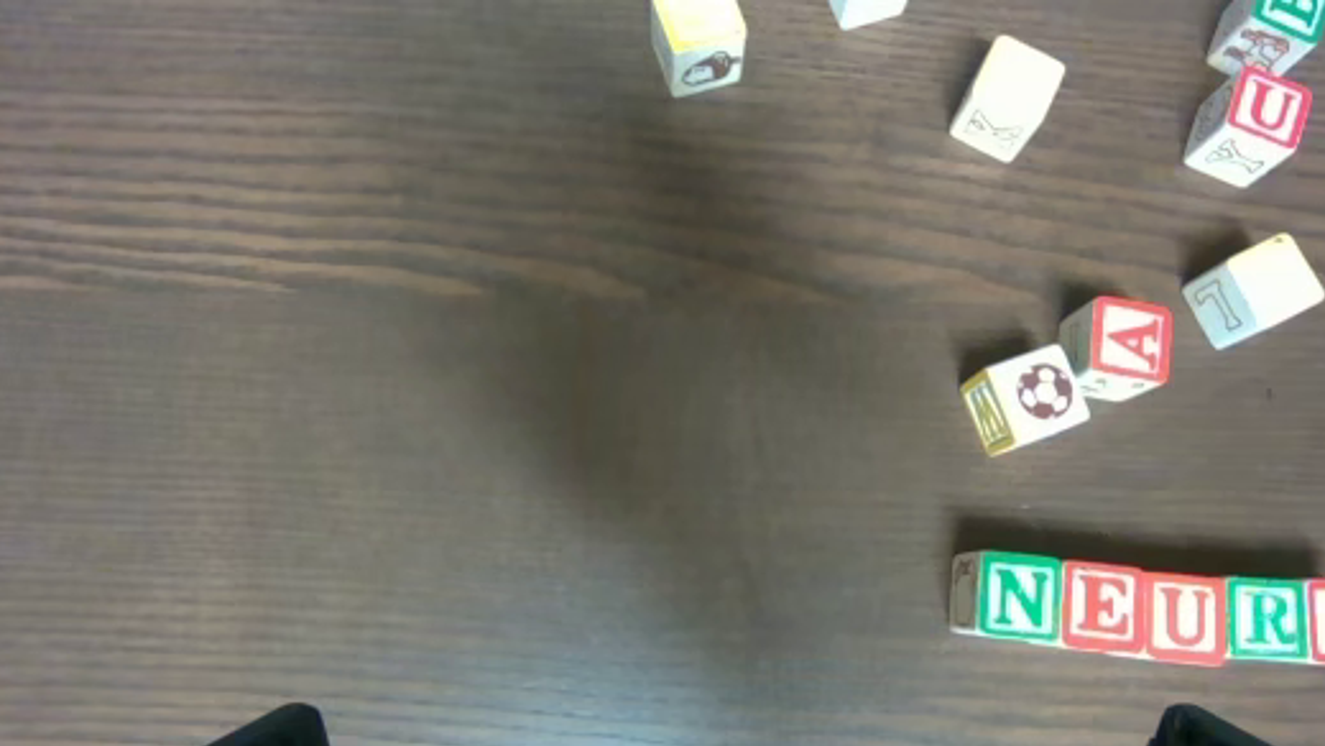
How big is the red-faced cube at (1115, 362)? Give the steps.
True size ≈ 3.8 cm
Endpoints: (1115, 297), (1115, 399)
Apparent size = 399 - 297 = 102 px
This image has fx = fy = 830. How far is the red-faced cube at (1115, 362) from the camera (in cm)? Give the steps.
Depth = focal length · true size / apparent size = 830 · 3.8 / 102 = 30.9 cm
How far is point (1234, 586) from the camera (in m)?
0.293
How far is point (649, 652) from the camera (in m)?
0.305
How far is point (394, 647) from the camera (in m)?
0.299
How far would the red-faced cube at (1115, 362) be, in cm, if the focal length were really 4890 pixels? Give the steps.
Depth = focal length · true size / apparent size = 4890 · 3.8 / 102 = 182.2 cm
